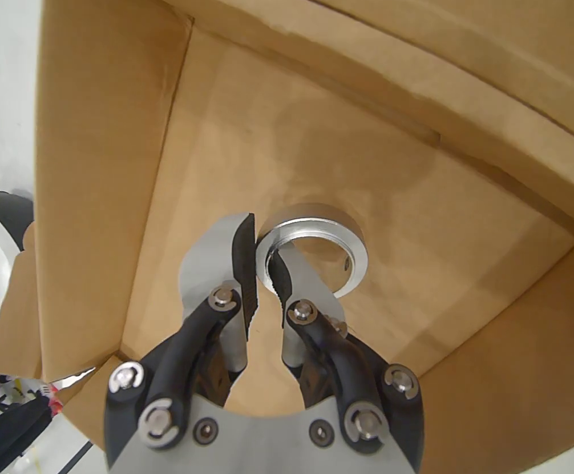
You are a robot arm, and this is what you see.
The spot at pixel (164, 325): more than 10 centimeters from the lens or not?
yes

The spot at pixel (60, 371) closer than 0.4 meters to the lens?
yes

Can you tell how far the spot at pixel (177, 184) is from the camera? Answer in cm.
16.6 centimeters

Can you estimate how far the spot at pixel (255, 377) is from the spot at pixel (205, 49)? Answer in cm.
21.5 centimeters

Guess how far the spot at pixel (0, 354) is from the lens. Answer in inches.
8.6 inches

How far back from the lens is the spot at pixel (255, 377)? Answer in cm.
20.5 centimeters

